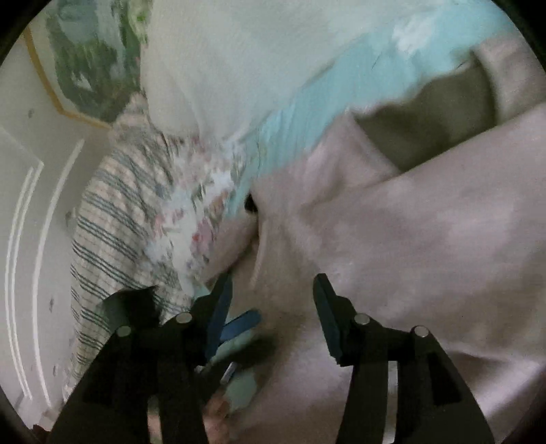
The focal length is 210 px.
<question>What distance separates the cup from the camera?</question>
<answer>No cup in view.</answer>
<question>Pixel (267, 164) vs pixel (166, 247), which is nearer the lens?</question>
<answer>Pixel (267, 164).</answer>
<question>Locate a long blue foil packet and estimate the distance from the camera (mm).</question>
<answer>Not visible.</answer>
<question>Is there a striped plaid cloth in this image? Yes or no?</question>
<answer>Yes.</answer>
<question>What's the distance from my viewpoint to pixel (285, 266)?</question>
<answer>Approximately 213 millimetres.</answer>
